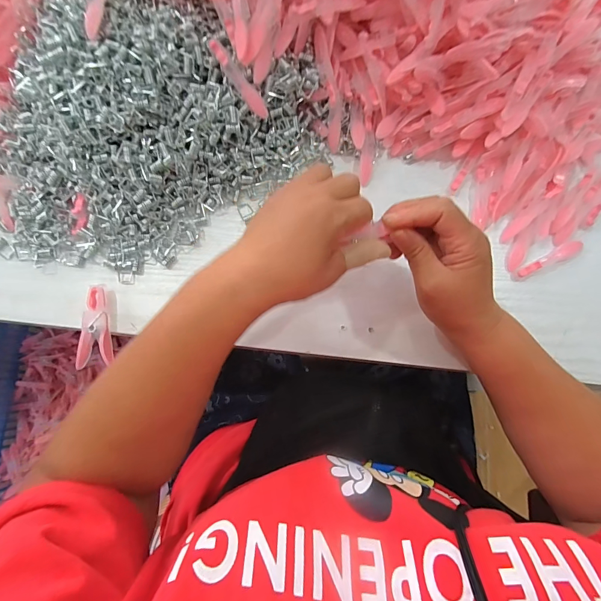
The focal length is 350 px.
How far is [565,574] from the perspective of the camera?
194mm

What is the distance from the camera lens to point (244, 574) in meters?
0.189

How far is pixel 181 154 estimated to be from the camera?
344mm

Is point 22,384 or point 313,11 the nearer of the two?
point 313,11

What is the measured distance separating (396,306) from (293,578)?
23.4cm

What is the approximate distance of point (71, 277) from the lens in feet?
1.149

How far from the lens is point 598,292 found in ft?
1.130

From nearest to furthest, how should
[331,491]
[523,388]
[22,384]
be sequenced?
[331,491] → [523,388] → [22,384]

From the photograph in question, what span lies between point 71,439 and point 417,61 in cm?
43.3

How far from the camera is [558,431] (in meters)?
0.277

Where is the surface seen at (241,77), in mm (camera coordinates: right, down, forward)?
(-56, -210, 330)

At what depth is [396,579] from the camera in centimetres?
20.5

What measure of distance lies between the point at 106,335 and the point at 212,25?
1.043ft

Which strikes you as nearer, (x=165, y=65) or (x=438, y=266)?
(x=438, y=266)

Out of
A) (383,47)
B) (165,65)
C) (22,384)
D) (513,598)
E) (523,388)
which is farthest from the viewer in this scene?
(22,384)

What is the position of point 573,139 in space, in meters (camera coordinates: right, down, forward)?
(0.290, -0.172, 0.377)

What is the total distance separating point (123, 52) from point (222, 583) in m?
0.414

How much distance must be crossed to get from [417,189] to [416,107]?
0.086m

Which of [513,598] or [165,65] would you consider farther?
[165,65]

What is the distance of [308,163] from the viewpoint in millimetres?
379

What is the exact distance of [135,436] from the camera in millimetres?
239

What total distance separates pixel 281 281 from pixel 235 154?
0.185 meters

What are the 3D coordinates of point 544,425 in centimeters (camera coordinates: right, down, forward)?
(19.5, 10.0, 28.2)
